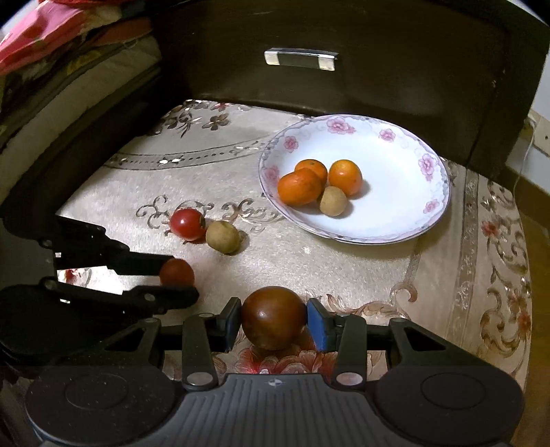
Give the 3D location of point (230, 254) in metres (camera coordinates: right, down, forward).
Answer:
(-0.039, 0.010, 0.214)

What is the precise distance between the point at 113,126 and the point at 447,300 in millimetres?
493

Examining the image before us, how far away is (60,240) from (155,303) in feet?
0.274

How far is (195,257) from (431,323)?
200 mm

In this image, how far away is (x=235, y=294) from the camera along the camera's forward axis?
0.193 metres

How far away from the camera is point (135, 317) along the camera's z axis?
125 millimetres

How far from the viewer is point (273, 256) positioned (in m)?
0.209

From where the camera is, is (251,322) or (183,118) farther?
(183,118)

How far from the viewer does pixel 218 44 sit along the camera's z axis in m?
0.276

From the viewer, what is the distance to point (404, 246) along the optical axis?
198mm

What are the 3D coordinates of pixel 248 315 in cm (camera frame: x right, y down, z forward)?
(-1.5, 3.8, 12.8)

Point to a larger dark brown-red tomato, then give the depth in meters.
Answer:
[273,316], 0.124 meters

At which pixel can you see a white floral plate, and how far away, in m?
(395, 151), 0.245 m

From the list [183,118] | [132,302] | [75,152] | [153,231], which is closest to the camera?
[132,302]

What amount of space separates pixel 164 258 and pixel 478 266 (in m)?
0.269

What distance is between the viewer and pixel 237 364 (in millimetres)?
162

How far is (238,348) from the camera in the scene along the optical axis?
6.65 inches

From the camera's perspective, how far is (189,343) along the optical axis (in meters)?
0.073

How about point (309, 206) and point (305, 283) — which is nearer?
point (305, 283)
